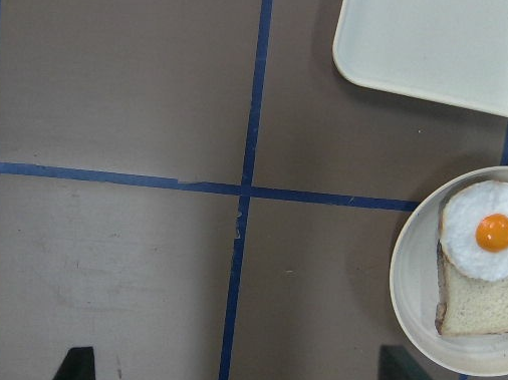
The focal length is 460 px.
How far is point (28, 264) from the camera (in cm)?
44.3
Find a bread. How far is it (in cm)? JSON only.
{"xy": [476, 307], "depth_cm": 43.6}
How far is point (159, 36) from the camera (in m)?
0.418
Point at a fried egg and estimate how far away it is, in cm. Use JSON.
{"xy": [478, 217], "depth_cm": 41.4}
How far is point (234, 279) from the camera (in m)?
0.448
